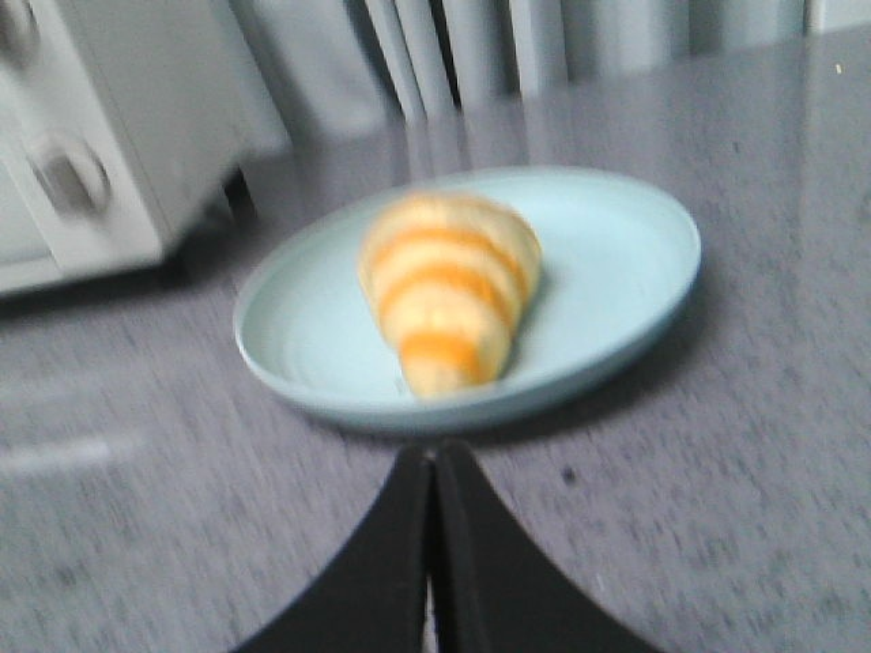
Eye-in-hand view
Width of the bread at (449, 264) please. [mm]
79 mm
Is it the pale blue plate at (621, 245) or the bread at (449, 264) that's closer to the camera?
the bread
